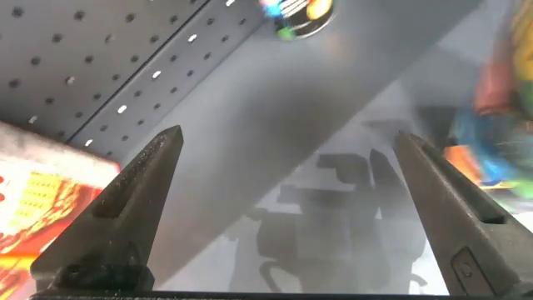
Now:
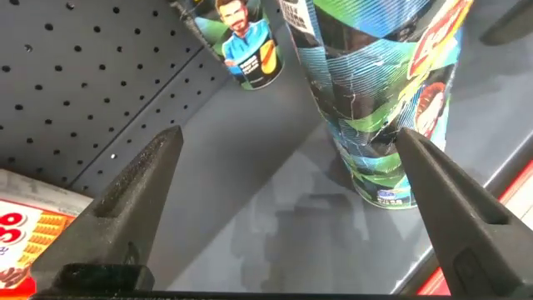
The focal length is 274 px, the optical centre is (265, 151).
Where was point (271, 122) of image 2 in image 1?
[315, 83]
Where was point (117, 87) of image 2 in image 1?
[123, 22]
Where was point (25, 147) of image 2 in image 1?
[8, 93]
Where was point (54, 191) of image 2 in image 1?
[47, 148]
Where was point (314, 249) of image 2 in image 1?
[363, 255]
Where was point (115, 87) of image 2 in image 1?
[120, 23]
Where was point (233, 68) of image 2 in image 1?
[271, 8]
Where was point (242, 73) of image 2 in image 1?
[281, 16]
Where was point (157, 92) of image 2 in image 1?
[173, 34]
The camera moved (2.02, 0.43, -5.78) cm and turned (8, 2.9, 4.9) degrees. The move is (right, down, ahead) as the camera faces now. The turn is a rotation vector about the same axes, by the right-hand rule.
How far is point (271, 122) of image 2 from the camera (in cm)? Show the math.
In image 1: (315, 83)
Lens distortion: small
Corrected for the turn = (315, 83) rotated by (-8, -2.9, -4.9) degrees = (296, 120)
Shift in x = 296 - 271 = 25 px
Pixels from centre = 296 - 265 = 31 px
Depth = (focal length * move right - pixels from centre * move ahead) / shift = (274 * 2.02 - 31 * (-5.78)) / 25 = (553.48 - (-179.18)) / 25 = 732.66 / 25 = 29.3 cm
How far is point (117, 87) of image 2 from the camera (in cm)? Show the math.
In image 1: (123, 22)
Lens distortion: small
Corrected for the turn = (123, 22) rotated by (-8, -2.9, -4.9) degrees = (104, 76)
Shift in x = 104 - 117 = -13 px
Pixels from centre = 104 - 265 = -161 px
Depth = (focal length * move right - pixels from centre * move ahead) / shift = (274 * 2.02 - (-161) * (-5.78)) / (-13) = (553.48 - 930.58) / (-13) = -377.1 / (-13) = 29.0 cm
